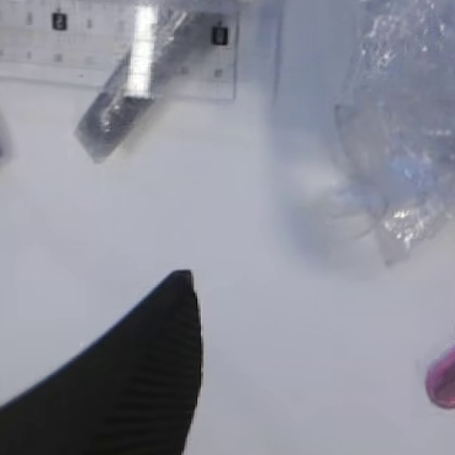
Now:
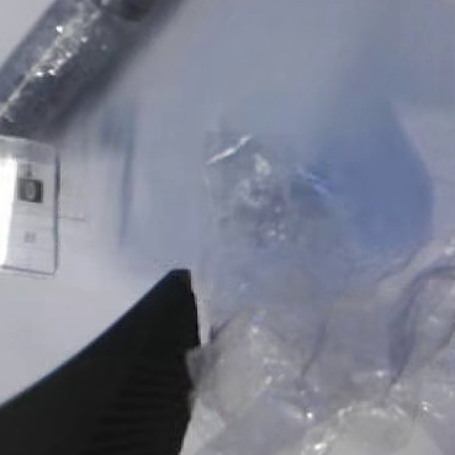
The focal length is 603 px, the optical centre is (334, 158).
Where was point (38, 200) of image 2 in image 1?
[225, 43]
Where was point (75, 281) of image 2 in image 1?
[244, 130]
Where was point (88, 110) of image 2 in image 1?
out of view
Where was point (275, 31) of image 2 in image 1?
out of view
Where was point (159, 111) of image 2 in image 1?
out of view
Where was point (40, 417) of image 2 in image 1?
on the gripper
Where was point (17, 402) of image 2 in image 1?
on the gripper
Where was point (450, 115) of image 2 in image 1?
out of view
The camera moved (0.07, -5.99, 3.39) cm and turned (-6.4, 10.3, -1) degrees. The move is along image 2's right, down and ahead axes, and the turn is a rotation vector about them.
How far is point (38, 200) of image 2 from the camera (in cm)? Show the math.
In image 1: (225, 43)
Lens distortion: small
Without the rotation = (225, 43) rotated by (6.4, -10.3, 1) degrees = (106, -40)
Disparity in y = -40 − 200 = -240 px
Pixels from centre = -40 − 158 = -198 px
Depth = (focal length × move down − pixels from centre × move ahead) / disparity = (603 × (-5.99) − (-198) × 3.39) / (-240) = (-3611.97 − (-671.22)) / (-240) = -2940.75 / (-240) = 12.3 cm
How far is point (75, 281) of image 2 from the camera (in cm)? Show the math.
In image 1: (244, 130)
Lens distortion: small
Without the rotation = (244, 130) rotated by (6.4, -10.3, 1) degrees = (128, 56)
Disparity in y = 56 − 281 = -225 px
Pixels from centre = 56 − 158 = -102 px
Depth = (focal length × move down − pixels from centre × move ahead) / disparity = (603 × (-5.99) − (-102) × 3.39) / (-225) = (-3611.97 − (-345.78)) / (-225) = -3266.19 / (-225) = 14.5 cm
